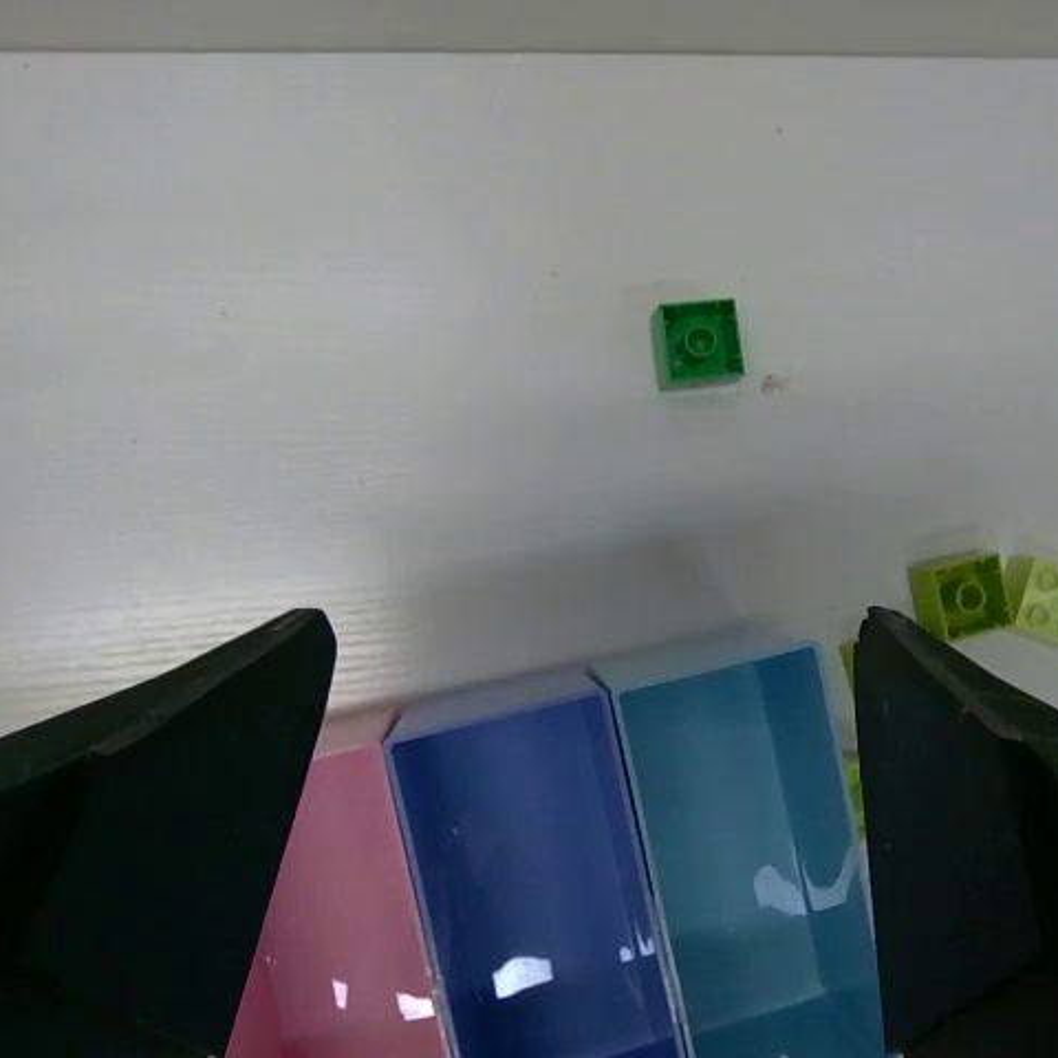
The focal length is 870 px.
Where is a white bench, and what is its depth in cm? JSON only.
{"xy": [219, 331], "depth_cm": 34.4}
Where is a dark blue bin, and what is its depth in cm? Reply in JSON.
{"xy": [530, 880], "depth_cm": 34.7}
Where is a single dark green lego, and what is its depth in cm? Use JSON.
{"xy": [697, 342], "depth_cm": 36.3}
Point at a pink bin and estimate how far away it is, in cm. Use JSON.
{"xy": [331, 926], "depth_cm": 33.8}
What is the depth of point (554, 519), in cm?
35.9
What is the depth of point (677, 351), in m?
0.357
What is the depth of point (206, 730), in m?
0.104
